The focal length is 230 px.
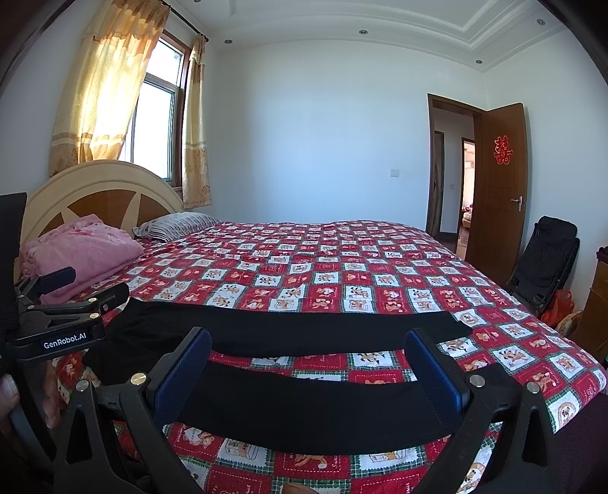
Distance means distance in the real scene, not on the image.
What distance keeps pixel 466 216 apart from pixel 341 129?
3.30 meters

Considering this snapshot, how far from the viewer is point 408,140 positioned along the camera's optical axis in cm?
214.1

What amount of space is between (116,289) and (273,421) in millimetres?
258

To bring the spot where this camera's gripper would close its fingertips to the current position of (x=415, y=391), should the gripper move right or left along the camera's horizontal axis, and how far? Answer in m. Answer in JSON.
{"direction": "right", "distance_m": 0.172}

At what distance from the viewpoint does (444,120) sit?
125.12 inches

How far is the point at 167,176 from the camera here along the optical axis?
5.740 feet

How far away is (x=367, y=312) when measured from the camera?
55.7cm

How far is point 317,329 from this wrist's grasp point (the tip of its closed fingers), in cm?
37.2

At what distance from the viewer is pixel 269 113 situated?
2157 mm

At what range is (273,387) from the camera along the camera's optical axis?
0.33 m

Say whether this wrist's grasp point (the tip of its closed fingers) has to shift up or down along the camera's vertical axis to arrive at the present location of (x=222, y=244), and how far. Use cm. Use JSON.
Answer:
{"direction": "up", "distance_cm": 12.5}

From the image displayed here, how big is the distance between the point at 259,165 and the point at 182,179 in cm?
89.7

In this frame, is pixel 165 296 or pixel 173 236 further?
pixel 173 236

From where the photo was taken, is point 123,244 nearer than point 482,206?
Yes

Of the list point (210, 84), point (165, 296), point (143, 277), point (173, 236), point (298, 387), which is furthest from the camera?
point (210, 84)

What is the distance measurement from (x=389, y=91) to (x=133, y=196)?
8.651ft

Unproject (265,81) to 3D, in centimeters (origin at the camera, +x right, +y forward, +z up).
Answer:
(-46.5, 201.4, 201.3)

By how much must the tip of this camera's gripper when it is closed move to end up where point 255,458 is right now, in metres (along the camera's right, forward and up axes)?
(-0.069, 0.091, -0.222)

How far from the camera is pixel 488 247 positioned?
215.8cm

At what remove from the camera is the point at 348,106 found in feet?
6.82

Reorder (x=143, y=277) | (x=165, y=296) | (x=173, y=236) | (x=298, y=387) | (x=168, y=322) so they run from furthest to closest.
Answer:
(x=173, y=236) > (x=143, y=277) > (x=165, y=296) > (x=168, y=322) > (x=298, y=387)

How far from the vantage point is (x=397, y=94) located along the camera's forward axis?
1.96 metres

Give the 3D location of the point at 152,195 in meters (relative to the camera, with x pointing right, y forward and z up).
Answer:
(-1.127, 1.388, 0.480)

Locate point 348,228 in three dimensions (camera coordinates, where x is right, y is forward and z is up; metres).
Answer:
(0.275, 1.506, 0.214)

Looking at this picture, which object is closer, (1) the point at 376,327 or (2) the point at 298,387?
(2) the point at 298,387

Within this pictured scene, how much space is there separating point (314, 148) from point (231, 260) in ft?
6.19

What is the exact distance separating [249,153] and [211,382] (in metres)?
2.48
